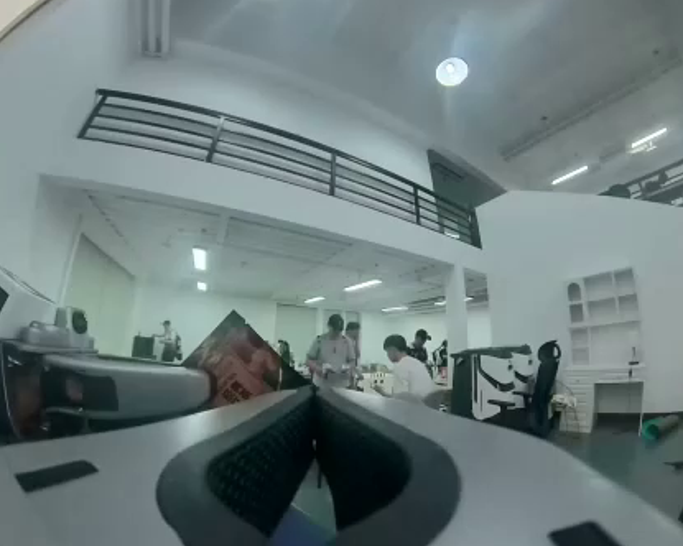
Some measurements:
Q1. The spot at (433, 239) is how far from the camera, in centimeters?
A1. Depth: 378.9 cm.

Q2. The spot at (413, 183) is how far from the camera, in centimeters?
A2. Depth: 409.8 cm.

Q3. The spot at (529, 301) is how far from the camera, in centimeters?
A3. Depth: 355.9 cm.

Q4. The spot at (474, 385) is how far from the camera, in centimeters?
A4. Depth: 286.1 cm.

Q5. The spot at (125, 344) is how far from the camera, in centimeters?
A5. Depth: 494.3 cm.

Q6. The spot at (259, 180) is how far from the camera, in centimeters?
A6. Depth: 259.1 cm.

